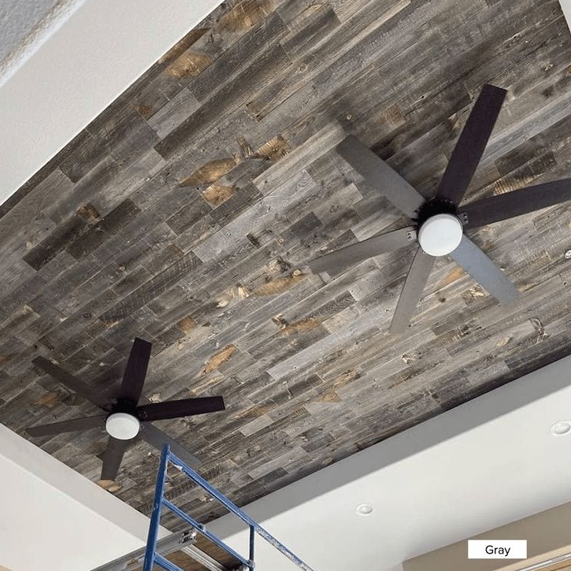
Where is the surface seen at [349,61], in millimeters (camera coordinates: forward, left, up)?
(2474, -251, 882)

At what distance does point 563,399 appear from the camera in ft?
10.8

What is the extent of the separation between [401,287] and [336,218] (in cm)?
53

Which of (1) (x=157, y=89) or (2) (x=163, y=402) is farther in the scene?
(2) (x=163, y=402)

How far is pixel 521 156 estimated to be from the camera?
2763 millimetres

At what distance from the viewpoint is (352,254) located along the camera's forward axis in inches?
104

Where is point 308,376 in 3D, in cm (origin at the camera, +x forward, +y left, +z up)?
(349, -13, -51)

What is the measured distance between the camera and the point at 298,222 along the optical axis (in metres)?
2.90

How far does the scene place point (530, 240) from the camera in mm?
3016

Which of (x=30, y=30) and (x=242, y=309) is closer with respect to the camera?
(x=30, y=30)

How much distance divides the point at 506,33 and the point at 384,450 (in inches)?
93.1

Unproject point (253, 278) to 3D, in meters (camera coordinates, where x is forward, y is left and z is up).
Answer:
(3.09, 0.16, 0.03)

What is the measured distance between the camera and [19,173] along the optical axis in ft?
7.25

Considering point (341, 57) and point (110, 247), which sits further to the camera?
point (110, 247)

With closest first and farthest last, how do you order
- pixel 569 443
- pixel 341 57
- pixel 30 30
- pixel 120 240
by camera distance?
pixel 30 30, pixel 341 57, pixel 120 240, pixel 569 443

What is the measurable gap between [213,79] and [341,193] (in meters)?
0.75

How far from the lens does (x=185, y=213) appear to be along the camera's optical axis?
9.41 feet

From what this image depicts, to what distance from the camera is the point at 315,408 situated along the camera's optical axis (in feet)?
11.9

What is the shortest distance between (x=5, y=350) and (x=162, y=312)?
871 millimetres

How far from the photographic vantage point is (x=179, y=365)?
11.2 ft

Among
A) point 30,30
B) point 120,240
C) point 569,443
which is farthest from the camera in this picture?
point 569,443

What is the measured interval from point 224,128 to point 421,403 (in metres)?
1.98

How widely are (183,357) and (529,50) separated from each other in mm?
2189
